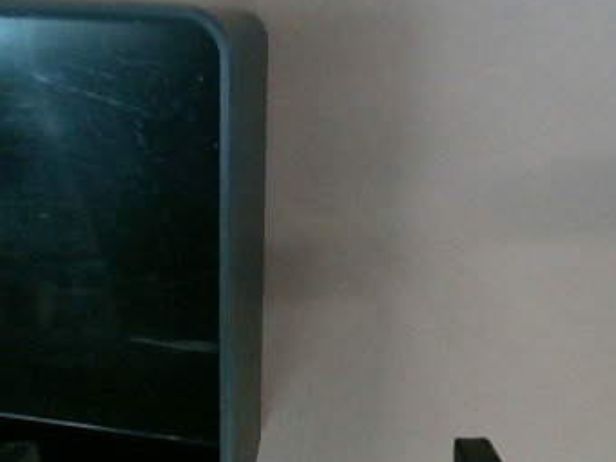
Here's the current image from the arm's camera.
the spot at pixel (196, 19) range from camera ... 7.4 in
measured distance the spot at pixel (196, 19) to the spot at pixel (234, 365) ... 4.3 in
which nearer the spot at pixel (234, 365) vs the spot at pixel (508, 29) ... the spot at pixel (234, 365)
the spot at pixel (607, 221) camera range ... 12.1 in
